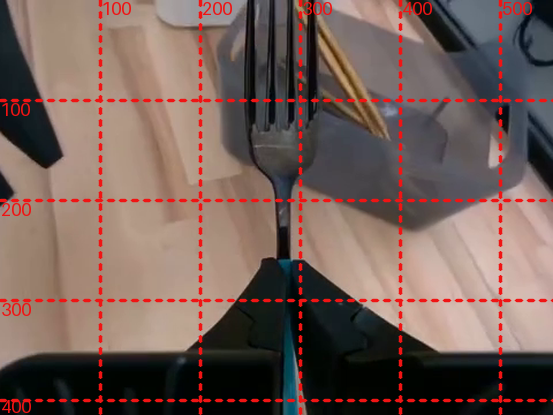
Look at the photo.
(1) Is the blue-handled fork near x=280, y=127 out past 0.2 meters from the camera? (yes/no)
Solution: no
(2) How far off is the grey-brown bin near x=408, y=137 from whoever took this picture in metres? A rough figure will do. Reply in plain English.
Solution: Maybe 0.33 meters.
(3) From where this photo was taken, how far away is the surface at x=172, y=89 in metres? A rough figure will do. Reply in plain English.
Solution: I'd estimate 0.30 meters.
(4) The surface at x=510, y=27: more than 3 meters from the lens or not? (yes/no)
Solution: no
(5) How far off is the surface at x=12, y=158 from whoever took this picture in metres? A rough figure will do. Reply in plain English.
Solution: The depth is 0.25 meters.
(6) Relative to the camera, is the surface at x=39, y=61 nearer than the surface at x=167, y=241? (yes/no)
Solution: no
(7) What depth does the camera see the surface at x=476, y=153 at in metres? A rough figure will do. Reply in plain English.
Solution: 0.28 meters.
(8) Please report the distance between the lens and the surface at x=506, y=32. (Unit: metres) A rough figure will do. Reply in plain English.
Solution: Its depth is about 1.86 meters.
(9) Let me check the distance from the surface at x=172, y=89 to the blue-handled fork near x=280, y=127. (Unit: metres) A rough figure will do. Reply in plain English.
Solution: Looks like 0.22 meters.
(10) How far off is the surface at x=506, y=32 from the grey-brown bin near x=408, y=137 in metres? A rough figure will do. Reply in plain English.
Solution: roughly 1.99 meters
